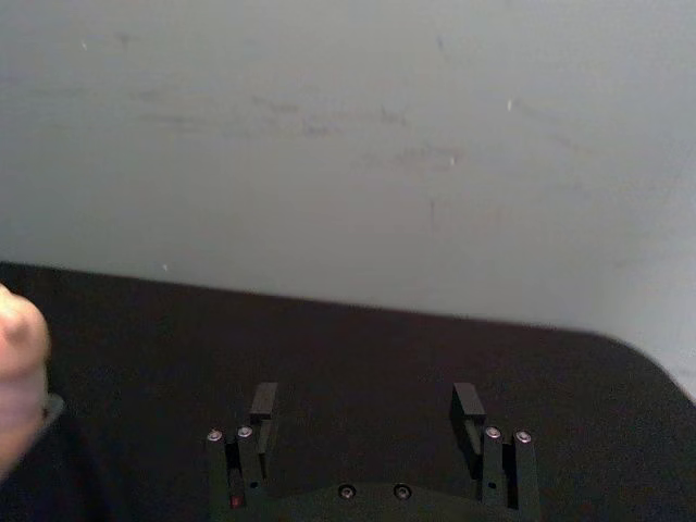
* **the surface at <76, 499> observed depth:** 9.0 inches.
* **distant one of the surface at <446, 94>, the surface at <570, 346>:** The surface at <570, 346>.
* **the surface at <659, 225> camera depth:** 15.2 inches.
* **straight-line distance the surface at <570, 346> to the surface at <34, 332>:** 16.4 inches.
* **the surface at <659, 225> → the surface at <164, 289> length:** 18.2 inches.
* **the surface at <164, 289> camera distance:** 16.0 inches.
* **depth at the surface at <34, 332>:** 4.3 inches.
